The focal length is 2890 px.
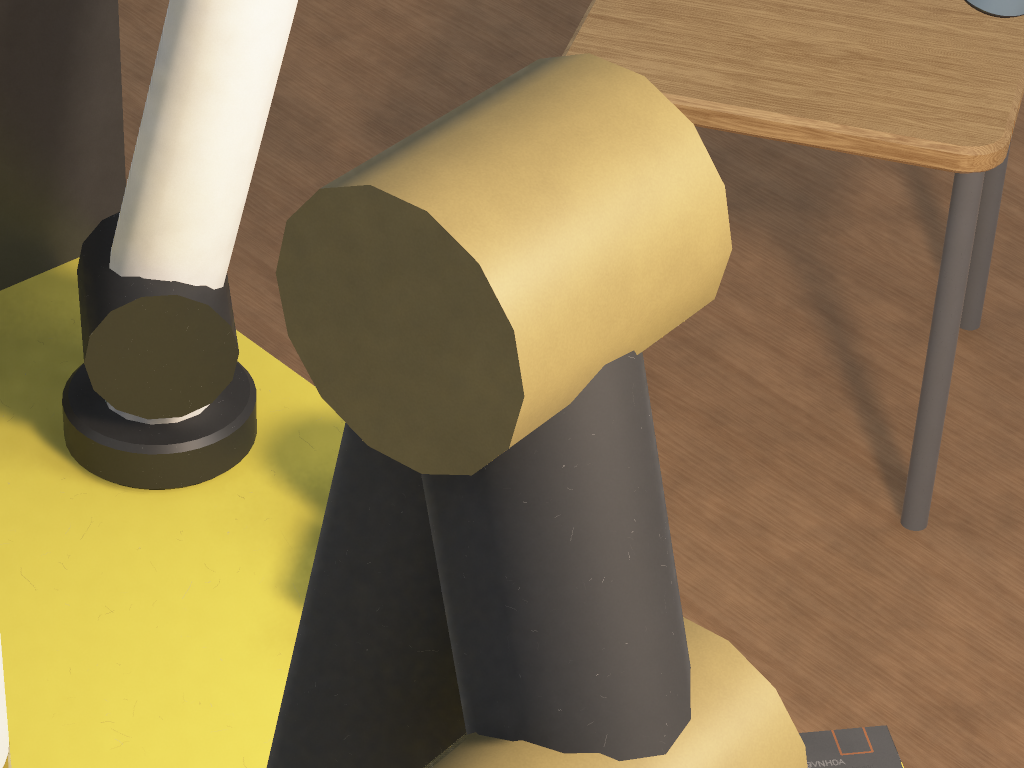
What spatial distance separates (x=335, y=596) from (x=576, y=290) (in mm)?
169

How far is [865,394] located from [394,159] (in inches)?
93.56

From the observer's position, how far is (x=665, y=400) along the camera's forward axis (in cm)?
313.4

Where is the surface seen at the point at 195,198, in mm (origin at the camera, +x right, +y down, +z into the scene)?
(-186, -109, 1701)

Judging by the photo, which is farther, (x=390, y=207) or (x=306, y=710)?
(x=306, y=710)

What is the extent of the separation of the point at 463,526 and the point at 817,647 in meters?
2.000

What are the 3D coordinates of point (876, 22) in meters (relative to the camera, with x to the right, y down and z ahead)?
(0.365, -0.362, 2.887)

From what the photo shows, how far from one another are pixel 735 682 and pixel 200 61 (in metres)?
0.844

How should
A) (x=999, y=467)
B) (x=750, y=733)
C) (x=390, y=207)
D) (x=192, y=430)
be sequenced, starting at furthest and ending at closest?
(x=999, y=467), (x=192, y=430), (x=750, y=733), (x=390, y=207)

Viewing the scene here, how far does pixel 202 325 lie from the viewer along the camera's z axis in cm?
173.7

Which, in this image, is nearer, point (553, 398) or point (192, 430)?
point (553, 398)

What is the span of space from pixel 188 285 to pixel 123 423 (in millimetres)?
111

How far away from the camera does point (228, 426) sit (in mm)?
1796

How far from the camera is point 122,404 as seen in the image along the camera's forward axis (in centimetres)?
176.1

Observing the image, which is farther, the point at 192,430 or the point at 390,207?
the point at 192,430

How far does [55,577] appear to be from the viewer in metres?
1.724

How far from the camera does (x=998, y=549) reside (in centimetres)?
295.0

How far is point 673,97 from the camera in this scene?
2.754 meters

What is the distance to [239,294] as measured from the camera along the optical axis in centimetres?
326.3

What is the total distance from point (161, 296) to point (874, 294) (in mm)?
1717

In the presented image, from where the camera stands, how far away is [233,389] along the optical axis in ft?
5.990

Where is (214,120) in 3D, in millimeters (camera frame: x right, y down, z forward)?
(-172, -153, 1671)

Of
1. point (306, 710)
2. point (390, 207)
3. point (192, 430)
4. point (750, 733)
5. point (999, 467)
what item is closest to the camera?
point (390, 207)
